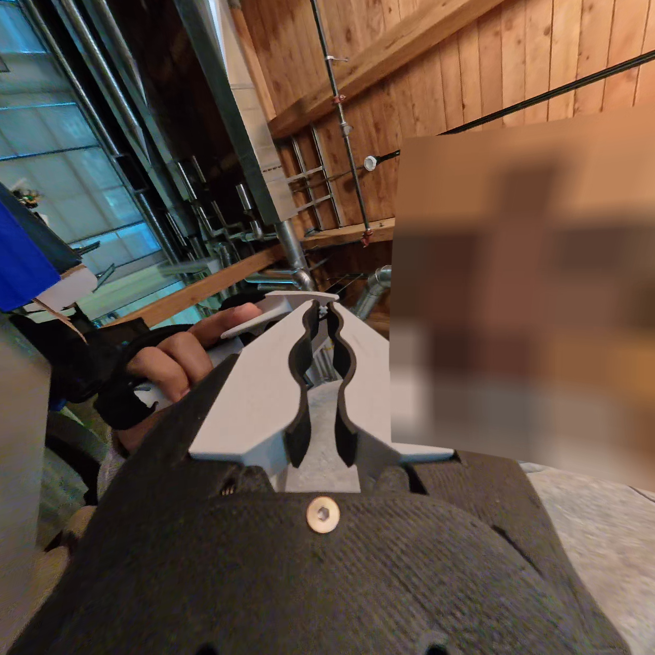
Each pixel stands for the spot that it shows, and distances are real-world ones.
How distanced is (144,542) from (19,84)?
7.262 m

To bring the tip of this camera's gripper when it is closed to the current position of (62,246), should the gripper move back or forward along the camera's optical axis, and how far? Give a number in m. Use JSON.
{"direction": "forward", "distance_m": 0.278}

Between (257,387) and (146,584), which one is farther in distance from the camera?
(257,387)

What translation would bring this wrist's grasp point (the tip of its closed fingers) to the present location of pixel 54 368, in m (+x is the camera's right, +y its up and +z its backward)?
(-1.776, -0.284, -1.635)

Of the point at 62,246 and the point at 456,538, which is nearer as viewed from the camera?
the point at 456,538

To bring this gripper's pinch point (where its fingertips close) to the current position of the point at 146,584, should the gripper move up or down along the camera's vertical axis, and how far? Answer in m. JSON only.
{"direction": "down", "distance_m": 0.054}

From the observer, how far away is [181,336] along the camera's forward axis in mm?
208

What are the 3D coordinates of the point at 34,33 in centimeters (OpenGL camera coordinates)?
(-439.2, 440.7, -412.1)

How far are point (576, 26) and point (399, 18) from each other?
1.150 metres

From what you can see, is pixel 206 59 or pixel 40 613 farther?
pixel 206 59

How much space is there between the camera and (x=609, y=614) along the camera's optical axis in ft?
0.522

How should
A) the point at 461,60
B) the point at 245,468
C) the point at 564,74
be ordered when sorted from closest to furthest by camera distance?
the point at 245,468 → the point at 564,74 → the point at 461,60

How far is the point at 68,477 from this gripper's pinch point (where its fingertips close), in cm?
39.0

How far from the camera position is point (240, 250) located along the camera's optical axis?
430.7cm

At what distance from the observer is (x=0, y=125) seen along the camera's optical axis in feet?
13.551

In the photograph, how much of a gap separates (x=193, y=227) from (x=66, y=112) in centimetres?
274.3

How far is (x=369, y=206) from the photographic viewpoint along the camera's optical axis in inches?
116.91

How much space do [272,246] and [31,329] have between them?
2.304 metres

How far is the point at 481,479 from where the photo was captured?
0.195 ft

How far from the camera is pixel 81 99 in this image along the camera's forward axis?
4.332 m

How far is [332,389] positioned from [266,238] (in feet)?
10.564

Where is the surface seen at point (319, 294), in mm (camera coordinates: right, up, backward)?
(-5, 21, -171)

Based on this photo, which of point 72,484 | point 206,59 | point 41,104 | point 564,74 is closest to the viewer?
point 72,484

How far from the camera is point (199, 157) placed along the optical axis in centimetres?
405.0

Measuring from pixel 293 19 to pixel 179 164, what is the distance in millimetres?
2421

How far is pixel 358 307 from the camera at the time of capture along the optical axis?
2840mm

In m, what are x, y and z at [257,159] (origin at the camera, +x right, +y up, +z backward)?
(-0.665, 1.582, -2.592)
